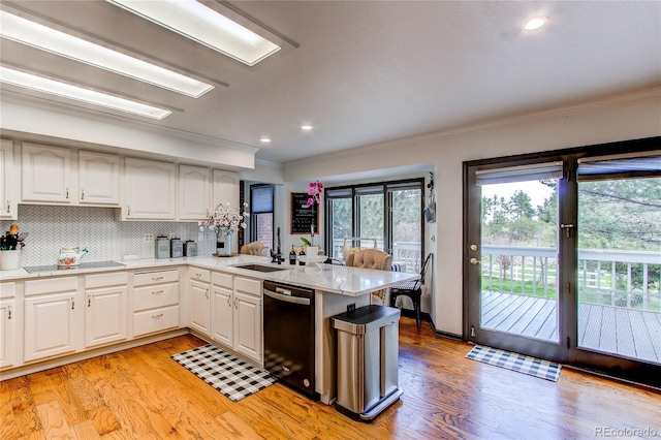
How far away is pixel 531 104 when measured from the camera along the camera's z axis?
9.56ft

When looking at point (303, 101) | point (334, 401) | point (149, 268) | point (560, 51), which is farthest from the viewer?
point (149, 268)

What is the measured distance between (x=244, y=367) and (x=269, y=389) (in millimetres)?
520

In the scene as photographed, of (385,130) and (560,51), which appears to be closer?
(560,51)

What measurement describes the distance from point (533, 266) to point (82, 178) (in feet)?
16.3

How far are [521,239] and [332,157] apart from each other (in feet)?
9.55

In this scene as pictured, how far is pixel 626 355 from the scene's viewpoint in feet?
9.00

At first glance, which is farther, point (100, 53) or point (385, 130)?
point (385, 130)

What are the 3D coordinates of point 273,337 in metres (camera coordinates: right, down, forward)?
(-0.50, 1.01, 2.71)

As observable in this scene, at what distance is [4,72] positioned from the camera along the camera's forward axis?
7.95 ft

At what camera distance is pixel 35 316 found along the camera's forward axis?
2855mm

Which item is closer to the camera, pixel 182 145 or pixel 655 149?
pixel 655 149

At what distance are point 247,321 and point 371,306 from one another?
1.19 m

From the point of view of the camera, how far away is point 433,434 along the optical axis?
203 centimetres

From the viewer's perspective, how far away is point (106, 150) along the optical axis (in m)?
3.51

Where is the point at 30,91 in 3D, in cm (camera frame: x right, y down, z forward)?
(-254, -109, 265)

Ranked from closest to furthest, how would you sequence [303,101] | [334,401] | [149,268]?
1. [334,401]
2. [303,101]
3. [149,268]

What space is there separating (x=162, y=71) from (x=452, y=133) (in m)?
3.05

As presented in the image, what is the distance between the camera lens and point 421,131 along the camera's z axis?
3.80 m

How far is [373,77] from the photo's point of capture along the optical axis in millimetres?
2391

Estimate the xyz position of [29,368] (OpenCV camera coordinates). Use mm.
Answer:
(-2771, 1364, 2879)

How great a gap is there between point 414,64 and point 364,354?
6.74 ft

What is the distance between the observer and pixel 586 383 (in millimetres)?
2686
